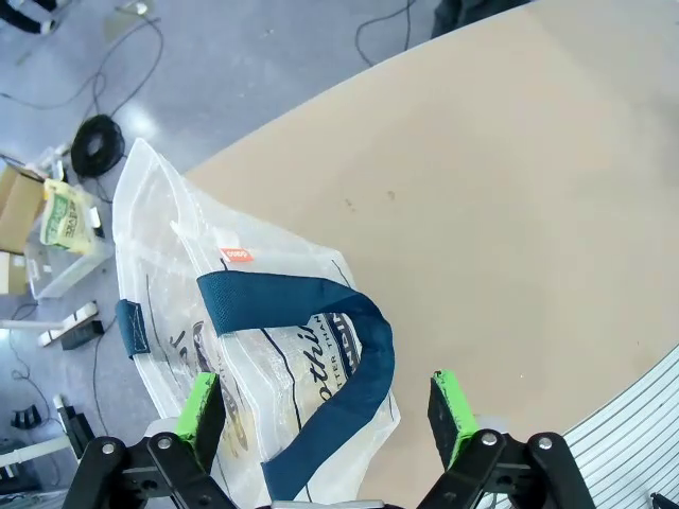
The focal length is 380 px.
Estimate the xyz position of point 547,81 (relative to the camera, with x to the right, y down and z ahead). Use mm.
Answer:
(332, -278, 479)

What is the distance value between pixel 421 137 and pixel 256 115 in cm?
107.8

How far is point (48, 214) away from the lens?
3.965 ft

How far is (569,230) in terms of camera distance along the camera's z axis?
462mm

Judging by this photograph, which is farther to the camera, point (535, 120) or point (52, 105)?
point (52, 105)

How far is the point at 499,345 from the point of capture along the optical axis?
1.528ft

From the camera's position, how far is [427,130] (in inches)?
20.20

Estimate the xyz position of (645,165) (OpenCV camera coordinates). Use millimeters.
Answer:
(492, -152, 445)

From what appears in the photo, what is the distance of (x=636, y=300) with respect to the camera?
1.420ft

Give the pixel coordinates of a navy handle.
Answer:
[376,355]

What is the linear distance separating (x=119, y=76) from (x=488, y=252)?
1.90 meters

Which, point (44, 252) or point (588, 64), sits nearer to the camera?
point (588, 64)

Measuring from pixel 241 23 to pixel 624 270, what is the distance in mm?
1706

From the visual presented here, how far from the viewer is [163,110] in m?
1.49

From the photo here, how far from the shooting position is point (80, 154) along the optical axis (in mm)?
1507

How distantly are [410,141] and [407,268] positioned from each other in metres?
0.18

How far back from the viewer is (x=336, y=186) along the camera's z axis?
0.53m
